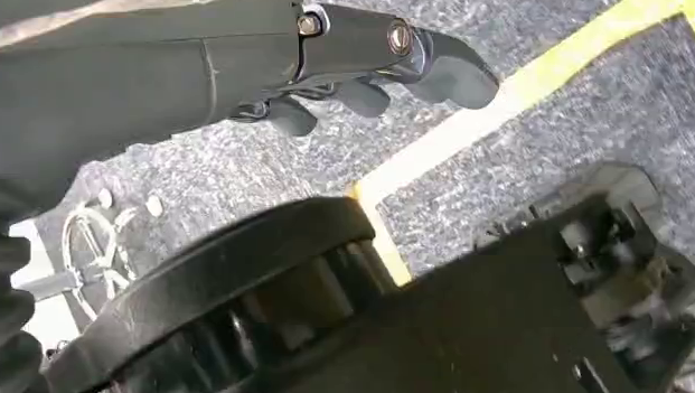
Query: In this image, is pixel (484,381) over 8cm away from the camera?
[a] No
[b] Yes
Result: b
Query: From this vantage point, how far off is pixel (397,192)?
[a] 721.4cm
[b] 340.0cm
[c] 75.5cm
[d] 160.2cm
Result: c
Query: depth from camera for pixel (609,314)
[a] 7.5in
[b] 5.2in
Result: a
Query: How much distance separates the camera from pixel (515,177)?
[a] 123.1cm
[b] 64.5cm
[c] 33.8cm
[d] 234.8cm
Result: b
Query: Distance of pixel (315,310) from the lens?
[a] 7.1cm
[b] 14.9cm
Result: b
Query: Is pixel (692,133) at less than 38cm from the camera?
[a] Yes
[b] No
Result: b
